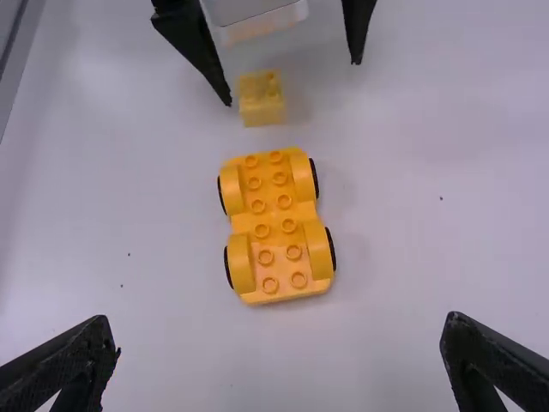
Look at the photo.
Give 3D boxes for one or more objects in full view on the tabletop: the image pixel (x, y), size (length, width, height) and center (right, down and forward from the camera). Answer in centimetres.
- orange toy car base: [279, 247]; [9.2, 5.7, 3.4]; [0.0, 1.0, 20.3] cm

